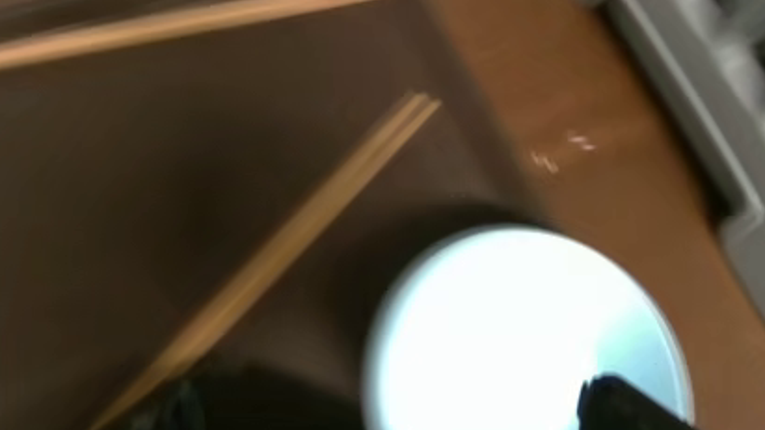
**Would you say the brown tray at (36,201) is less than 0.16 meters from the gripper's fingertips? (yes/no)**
no

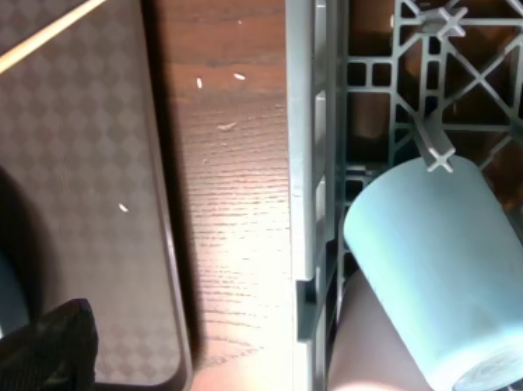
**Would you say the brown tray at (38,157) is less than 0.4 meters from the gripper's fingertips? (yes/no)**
yes

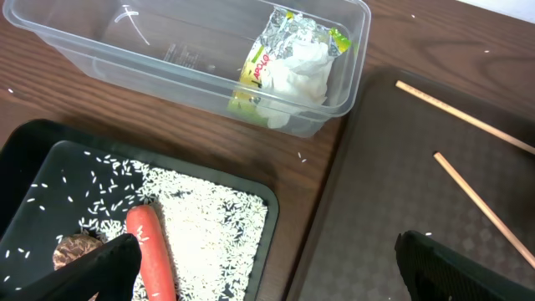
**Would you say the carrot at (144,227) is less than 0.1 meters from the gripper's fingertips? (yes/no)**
no

